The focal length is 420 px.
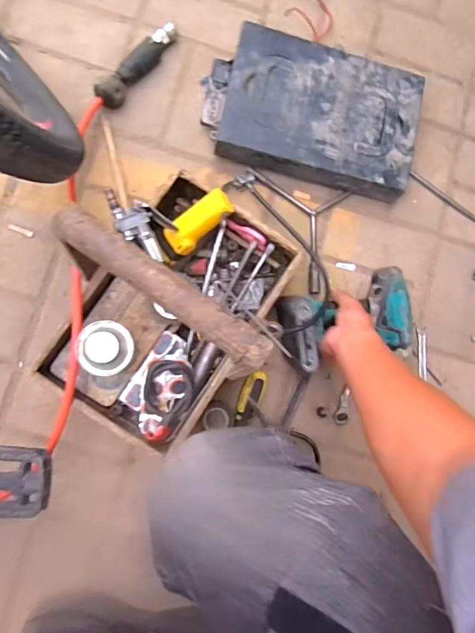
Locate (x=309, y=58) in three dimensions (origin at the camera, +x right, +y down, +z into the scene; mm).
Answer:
(114, -409, 671)

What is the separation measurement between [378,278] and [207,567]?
1.498 ft

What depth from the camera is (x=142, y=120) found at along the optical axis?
2.270 ft

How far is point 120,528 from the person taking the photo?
2.127 ft

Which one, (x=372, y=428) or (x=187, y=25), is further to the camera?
(x=187, y=25)

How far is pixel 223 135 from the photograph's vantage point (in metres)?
0.652

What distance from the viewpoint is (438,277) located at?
0.714 m

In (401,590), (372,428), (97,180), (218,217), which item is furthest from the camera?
(97,180)

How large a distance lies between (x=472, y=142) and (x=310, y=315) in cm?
48.2

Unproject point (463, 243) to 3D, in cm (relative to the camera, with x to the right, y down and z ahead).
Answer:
(38.8, -12.6, 72.1)

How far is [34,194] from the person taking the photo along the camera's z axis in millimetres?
668

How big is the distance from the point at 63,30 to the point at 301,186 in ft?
1.541

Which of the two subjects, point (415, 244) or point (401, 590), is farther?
point (415, 244)

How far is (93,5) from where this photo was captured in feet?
2.317

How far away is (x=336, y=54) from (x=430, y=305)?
1.428ft

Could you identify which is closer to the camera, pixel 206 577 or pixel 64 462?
pixel 206 577

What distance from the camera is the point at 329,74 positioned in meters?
0.673

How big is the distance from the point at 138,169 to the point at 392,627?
0.659 metres

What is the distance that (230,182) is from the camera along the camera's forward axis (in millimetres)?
696

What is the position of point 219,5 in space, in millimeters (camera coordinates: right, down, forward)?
(-32, -532, 725)

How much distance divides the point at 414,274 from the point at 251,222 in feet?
1.015

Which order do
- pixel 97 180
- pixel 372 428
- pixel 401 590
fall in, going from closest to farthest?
pixel 401 590, pixel 372 428, pixel 97 180

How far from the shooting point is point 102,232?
0.399 meters
